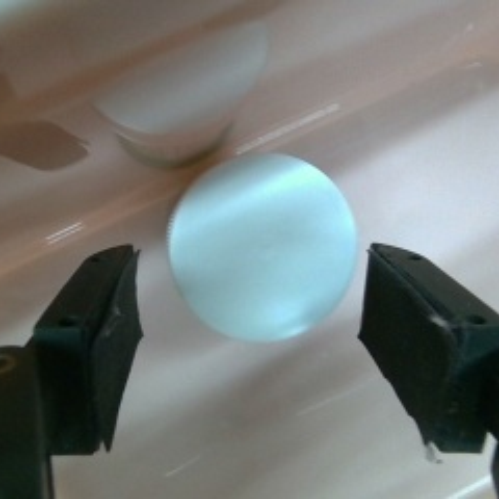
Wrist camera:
width of the round pale-blue disc located at [260, 227]? Reply in plain English.
A gripper closing on the round pale-blue disc located at [260, 227] needs an opening of about 4.0 centimeters.
How far back from the lens is the round pale-blue disc located at [260, 227]? Reply in plain English.
The round pale-blue disc located at [260, 227] appears at a camera distance of 9.4 centimeters.
